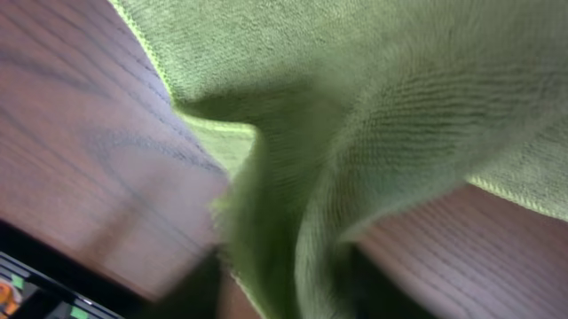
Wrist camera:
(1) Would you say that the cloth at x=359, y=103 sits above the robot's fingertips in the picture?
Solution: Yes
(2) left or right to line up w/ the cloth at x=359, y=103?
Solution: Right
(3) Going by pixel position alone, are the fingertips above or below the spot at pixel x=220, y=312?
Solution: Above
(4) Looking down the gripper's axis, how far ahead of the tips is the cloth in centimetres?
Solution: 4.3 cm
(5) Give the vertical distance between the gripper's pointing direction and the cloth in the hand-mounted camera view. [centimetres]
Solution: 4.3 cm up
